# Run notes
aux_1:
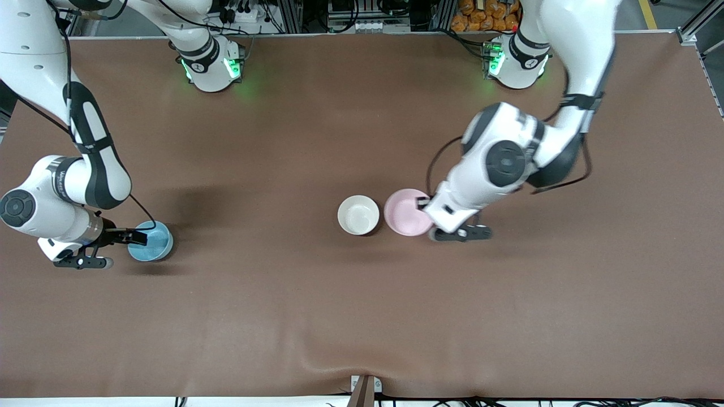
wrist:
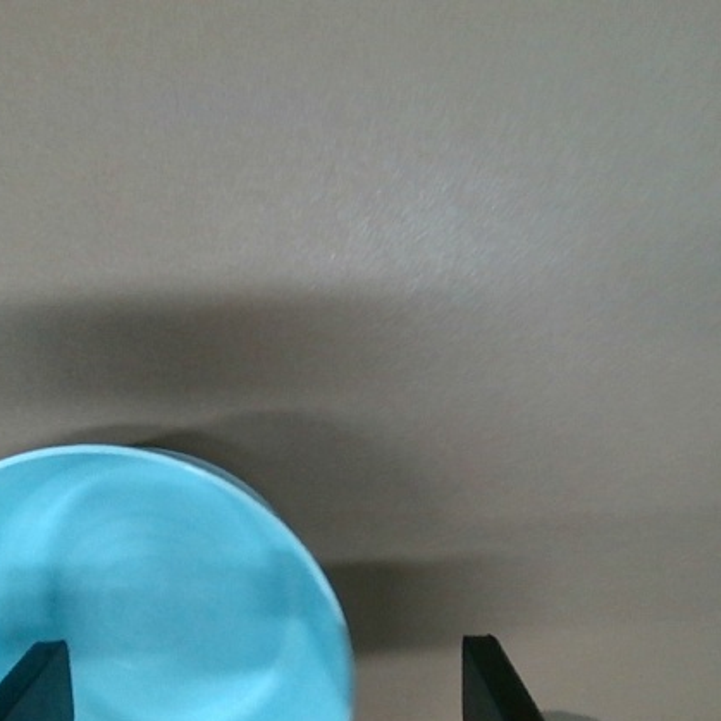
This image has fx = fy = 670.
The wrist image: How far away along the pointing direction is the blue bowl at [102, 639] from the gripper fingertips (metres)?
0.035 m
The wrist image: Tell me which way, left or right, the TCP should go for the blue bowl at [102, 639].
left
